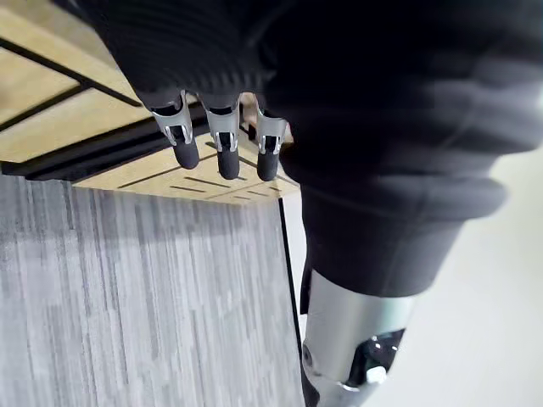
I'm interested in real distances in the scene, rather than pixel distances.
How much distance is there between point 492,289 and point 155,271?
5.366 ft

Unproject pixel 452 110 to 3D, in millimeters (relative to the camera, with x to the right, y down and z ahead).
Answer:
(43, -24, 62)

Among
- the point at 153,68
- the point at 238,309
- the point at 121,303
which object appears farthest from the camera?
the point at 238,309

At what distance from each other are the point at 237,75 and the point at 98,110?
0.428m

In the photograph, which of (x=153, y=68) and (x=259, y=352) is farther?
(x=259, y=352)

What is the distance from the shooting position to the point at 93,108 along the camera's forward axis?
1.302 ft

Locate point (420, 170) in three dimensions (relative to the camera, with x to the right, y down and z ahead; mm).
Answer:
(53, -15, 95)

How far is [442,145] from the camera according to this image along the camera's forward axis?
87mm

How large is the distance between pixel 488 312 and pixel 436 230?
171.0 centimetres

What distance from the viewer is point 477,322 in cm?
138.3

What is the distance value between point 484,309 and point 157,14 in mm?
1819

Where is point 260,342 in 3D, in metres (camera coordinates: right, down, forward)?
(-0.104, 0.776, 1.523)

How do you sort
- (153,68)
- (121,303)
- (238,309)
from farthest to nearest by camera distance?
1. (238,309)
2. (121,303)
3. (153,68)

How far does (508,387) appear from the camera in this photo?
1.283 m

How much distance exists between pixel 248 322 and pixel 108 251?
85.9cm

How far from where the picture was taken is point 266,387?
5.099ft

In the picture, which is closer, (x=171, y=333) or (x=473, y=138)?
(x=473, y=138)

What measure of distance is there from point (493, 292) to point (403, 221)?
1697 millimetres

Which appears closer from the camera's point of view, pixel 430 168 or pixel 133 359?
pixel 430 168

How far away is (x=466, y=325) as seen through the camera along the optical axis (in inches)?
55.70

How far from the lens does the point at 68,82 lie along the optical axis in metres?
0.327

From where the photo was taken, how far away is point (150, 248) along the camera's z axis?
2.996ft

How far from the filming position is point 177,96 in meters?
0.109
